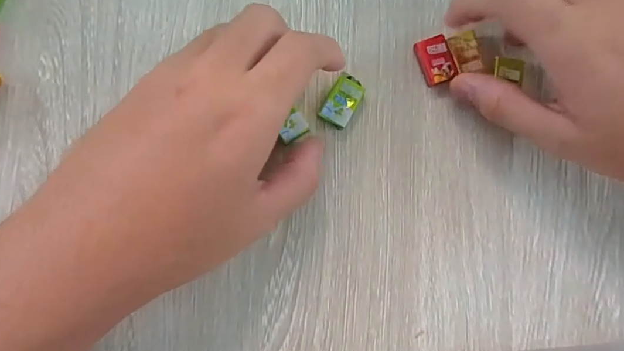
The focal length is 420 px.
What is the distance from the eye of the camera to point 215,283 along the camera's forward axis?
226 mm

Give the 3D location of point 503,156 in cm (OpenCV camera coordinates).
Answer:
(10.8, -1.1, 23.4)

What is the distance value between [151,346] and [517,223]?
0.204 meters

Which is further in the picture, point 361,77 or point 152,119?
point 361,77

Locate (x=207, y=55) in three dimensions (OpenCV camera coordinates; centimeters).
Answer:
(-4.2, -4.9, 17.3)

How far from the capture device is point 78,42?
231 millimetres

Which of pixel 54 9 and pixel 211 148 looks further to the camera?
pixel 54 9

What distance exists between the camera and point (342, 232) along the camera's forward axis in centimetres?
22.9

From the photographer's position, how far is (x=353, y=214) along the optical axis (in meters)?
0.230

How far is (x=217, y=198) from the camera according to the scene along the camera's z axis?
0.168 meters

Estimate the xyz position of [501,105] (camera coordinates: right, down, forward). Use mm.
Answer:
(94, -35, 203)

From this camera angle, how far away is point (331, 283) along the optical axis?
22.6 centimetres

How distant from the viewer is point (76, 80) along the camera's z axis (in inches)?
9.05

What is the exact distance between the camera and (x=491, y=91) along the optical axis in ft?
0.672

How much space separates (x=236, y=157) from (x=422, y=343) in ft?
0.467

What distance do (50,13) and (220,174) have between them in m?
0.152

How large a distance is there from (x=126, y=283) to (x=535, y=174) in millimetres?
211

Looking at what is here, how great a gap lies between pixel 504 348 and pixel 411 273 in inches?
2.51

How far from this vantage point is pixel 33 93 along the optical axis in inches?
8.95

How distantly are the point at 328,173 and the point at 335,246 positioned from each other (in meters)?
0.039

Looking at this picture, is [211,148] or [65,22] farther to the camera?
[65,22]
